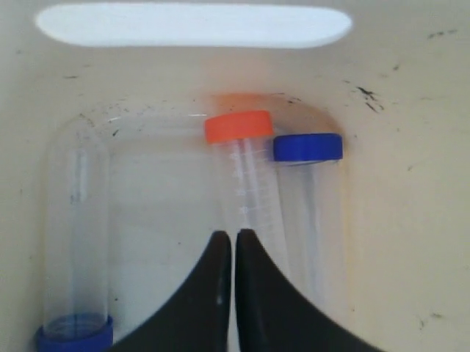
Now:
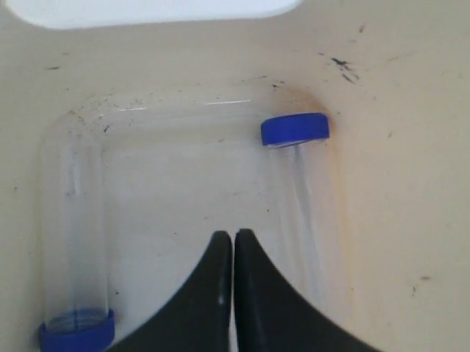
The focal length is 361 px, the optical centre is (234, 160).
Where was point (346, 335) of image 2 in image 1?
on the gripper
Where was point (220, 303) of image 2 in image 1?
on the gripper
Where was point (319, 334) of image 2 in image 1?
on the gripper
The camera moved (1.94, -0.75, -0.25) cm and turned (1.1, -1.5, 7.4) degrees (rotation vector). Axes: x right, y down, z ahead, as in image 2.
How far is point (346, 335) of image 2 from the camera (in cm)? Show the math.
Match in image 1: it moves with the camera, so can't triangulate
Depth: about 6.4 cm
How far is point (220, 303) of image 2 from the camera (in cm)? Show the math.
Match in image 1: it moves with the camera, so can't triangulate
Depth: about 7.6 cm
